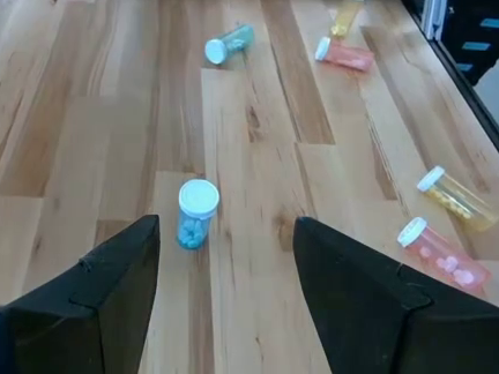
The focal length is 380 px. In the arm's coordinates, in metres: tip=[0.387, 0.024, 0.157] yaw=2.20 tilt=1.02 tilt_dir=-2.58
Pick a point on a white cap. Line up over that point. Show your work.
White cap: pixel (199, 191)
Spot straight below the gripper: (191, 358)
Offset right in the picture ≈ 0.000 m
Offset up in the picture ≈ 0.088 m
Picture right, in the arm's axes = (cos(yaw), sin(yaw)) = (cos(2.20), sin(2.20)) = (-0.589, 0.808)
Picture up, in the arm's axes = (-sin(yaw), cos(yaw)) = (-0.808, -0.589)
Move = offset right · picture right + offset up · picture up = 0.000 · (-0.589, 0.808) + 0.088 · (-0.808, -0.589) = (-0.071, -0.052) m
Goal = tip + move = (0.387, 0.024) + (-0.071, -0.052) = (0.316, -0.028) m
Distance to move = √((-0.071)² + (-0.052)²) = 0.088 m
Already lined up (within 0.02 m)? 0.088 ≥ 0.02, so no
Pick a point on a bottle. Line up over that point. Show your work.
Bottle: pixel (350, 57)
Spot straight below the gripper: (191, 358)
Offset right in the picture ≈ 0.182 m
Offset up in the picture ≈ 0.323 m
Picture right, in the arm's axes = (cos(yaw), sin(yaw)) = (cos(2.20), sin(2.20)) = (-0.589, 0.808)
Picture up, in the arm's axes = (-sin(yaw), cos(yaw)) = (-0.808, -0.589)
Move = offset right · picture right + offset up · picture up = 0.182 · (-0.589, 0.808) + 0.323 · (-0.808, -0.589) = (-0.368, -0.043) m
Goal = tip + move = (0.387, 0.024) + (-0.368, -0.043) = (0.019, -0.019) m
Distance to move = √((-0.368)² + (-0.043)²) = 0.371 m
Already lined up (within 0.02 m)? 0.371 ≥ 0.02, so no
